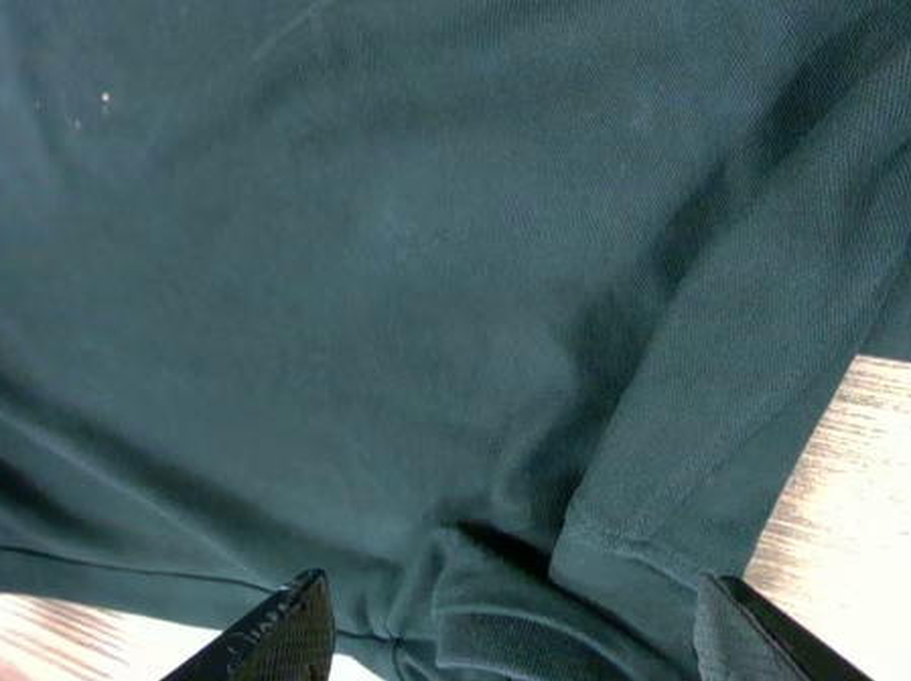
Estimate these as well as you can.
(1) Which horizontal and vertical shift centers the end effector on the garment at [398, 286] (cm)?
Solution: 4.5 left, then 0.2 up
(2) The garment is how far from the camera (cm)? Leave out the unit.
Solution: 22.3
